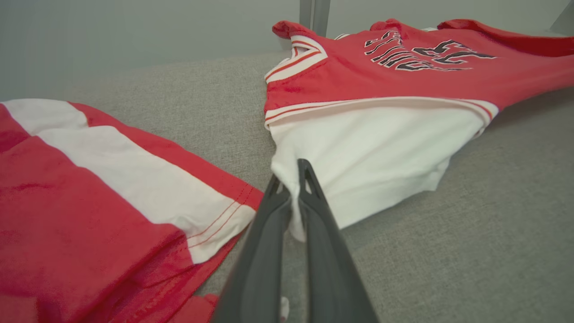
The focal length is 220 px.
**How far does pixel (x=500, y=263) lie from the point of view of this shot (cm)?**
12.8 cm.

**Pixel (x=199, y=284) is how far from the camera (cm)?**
11.7 cm.

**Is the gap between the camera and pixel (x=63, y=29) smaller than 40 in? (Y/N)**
Y.

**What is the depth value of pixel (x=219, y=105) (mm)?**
219 mm.

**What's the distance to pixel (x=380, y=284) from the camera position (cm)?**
12.2 cm.

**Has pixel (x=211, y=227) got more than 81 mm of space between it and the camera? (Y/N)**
Y.

